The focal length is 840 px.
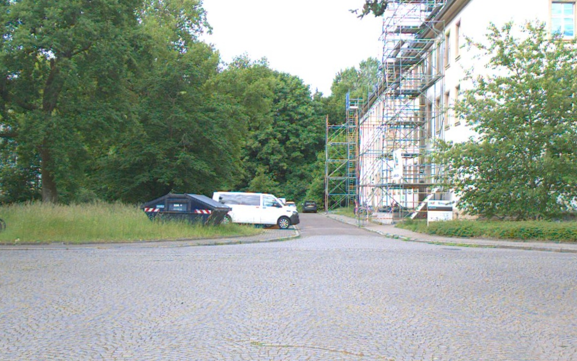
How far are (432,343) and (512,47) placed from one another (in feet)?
96.6

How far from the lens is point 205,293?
44.9ft

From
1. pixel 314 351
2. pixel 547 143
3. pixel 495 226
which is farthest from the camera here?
pixel 547 143

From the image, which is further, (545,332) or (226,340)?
(545,332)

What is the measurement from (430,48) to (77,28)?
76.0ft

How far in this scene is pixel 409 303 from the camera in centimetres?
1244

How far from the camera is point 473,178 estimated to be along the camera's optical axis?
37438 mm

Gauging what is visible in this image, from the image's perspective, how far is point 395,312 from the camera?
11477 mm

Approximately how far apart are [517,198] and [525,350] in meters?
31.8

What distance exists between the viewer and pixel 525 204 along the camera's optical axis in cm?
3538

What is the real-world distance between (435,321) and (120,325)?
156 inches

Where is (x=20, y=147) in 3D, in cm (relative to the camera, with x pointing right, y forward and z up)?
(-1877, 5918, 221)

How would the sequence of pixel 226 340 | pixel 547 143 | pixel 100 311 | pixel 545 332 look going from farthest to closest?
pixel 547 143, pixel 100 311, pixel 545 332, pixel 226 340

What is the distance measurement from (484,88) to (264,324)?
1188 inches

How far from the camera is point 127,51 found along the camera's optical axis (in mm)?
48994

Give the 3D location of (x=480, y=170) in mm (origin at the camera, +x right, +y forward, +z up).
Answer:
(8350, 36304, 422)

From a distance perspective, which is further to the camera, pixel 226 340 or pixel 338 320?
pixel 338 320

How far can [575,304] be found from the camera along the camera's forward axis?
13043 millimetres

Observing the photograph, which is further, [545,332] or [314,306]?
[314,306]

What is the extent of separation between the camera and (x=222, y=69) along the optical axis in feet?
241

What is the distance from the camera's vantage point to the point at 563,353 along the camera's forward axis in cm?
859

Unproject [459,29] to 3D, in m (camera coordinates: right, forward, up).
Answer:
(9.73, 47.87, 8.18)

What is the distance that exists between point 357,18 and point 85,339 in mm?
6326
